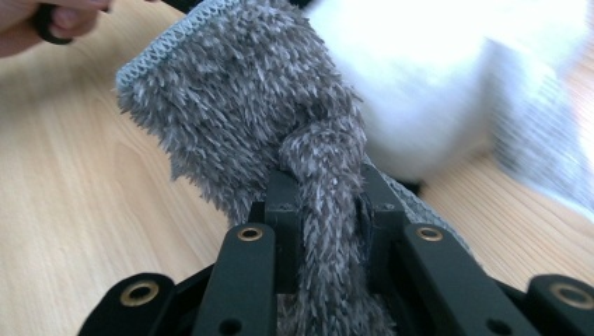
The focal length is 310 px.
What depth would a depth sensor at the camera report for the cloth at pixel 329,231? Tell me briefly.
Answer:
77 millimetres.
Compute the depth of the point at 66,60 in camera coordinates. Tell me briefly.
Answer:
Close to 298 millimetres.
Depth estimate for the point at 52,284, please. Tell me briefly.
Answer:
196 millimetres or so.
